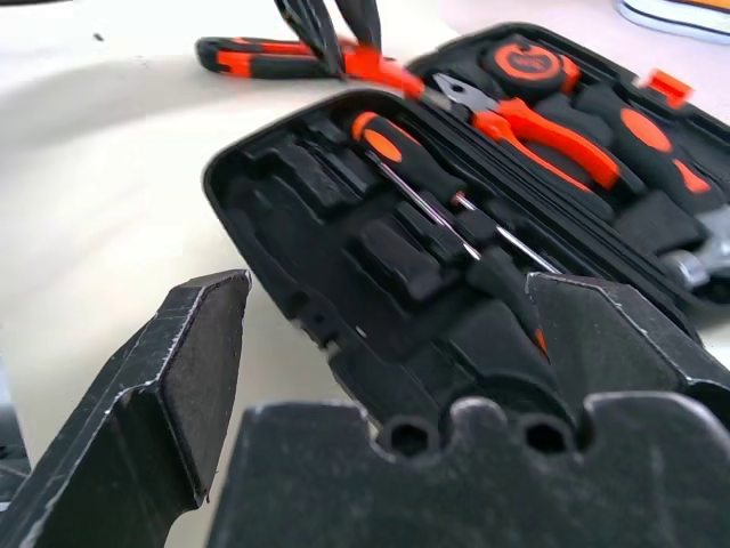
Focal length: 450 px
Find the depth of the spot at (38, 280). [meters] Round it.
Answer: ~0.23 meters
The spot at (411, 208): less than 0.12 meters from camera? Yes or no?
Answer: no
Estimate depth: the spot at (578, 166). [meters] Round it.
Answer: ~0.28 meters
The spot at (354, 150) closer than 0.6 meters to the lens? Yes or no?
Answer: yes
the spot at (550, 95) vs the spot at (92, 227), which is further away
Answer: the spot at (550, 95)
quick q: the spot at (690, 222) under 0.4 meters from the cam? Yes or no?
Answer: yes
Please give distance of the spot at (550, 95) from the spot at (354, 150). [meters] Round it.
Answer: ~0.14 meters
